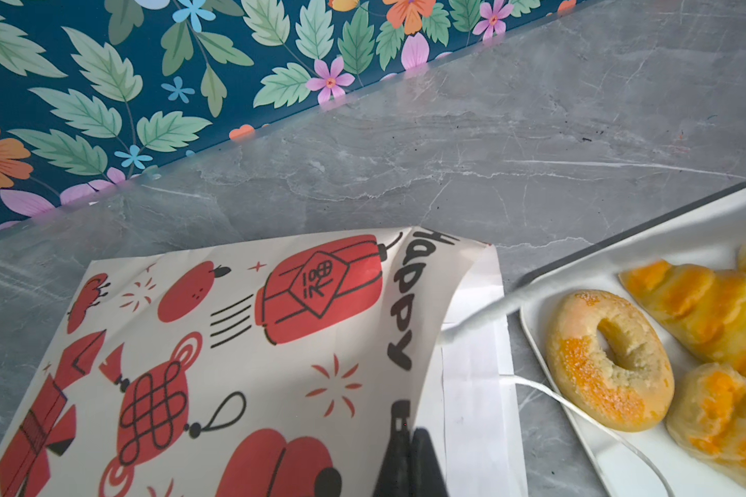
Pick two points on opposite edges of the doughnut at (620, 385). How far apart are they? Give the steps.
Real size ~ 8.1 cm
Opposite edges: (577, 405), (644, 317)
Size in pixels = sqrt((644 - 577)**2 + (405 - 317)**2) = 111 px
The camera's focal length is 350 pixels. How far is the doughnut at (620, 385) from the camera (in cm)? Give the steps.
Distance from the camera = focal length * real size / size in pixels = 350 * 8.1 / 111 = 25.5 cm
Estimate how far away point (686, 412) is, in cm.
23.2
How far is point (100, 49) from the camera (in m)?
0.334
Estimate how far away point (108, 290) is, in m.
0.208
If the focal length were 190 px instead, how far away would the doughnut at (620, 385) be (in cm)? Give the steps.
Distance from the camera = focal length * real size / size in pixels = 190 * 8.1 / 111 = 13.9 cm
